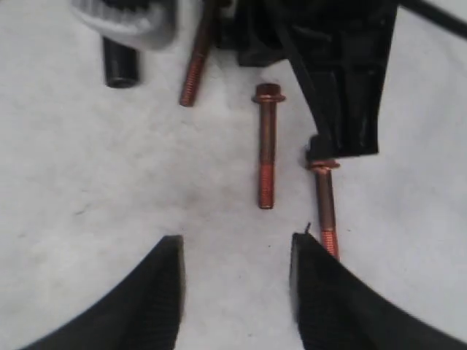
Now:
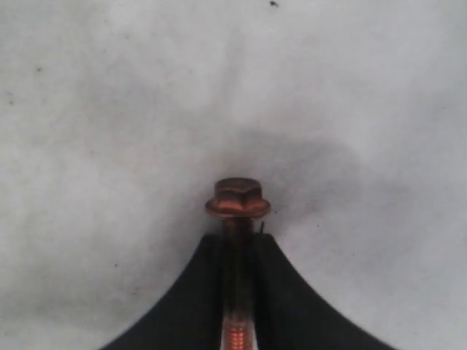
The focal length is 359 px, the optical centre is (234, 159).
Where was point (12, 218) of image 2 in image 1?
[216, 157]
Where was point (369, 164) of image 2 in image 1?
[394, 154]
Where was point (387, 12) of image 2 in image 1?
[402, 73]
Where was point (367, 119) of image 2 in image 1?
[392, 128]
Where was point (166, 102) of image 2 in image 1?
[291, 107]
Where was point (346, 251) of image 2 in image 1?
[382, 204]
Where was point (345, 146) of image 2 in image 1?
[381, 142]
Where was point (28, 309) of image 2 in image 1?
[217, 207]
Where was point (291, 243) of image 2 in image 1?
[351, 194]
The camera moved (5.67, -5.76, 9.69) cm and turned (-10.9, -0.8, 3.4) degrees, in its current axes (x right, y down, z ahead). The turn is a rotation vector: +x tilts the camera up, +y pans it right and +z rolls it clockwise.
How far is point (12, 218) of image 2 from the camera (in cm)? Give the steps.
Match in image 1: (216, 157)
Lens distortion: small
Corrected for the turn = (216, 157) rotated by (10.9, 0.8, -3.4) degrees = (219, 89)
Shift in x = 219 - 12 = 207 px
Pixels from centre = 219 - 234 = -15 px
Depth = (focal length * move right - pixels from centre * move ahead) / shift = (359 * 5.67 - (-15) * 9.69) / 207 = (2035.53 - (-145.35)) / 207 = 2180.88 / 207 = 10.5 cm
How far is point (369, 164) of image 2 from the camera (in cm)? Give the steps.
Match in image 1: (394, 154)
Lens distortion: small
Corrected for the turn = (394, 154) rotated by (10.9, 0.8, -3.4) degrees = (401, 74)
Shift in y = 74 - 164 = -90 px
Pixels from centre = 74 - 159 = -85 px
Depth = (focal length * move down - pixels from centre * move ahead) / shift = (359 * (-5.76) - (-85) * 9.69) / (-90) = (-2067.84 - (-823.65)) / (-90) = -1244.19 / (-90) = 13.8 cm
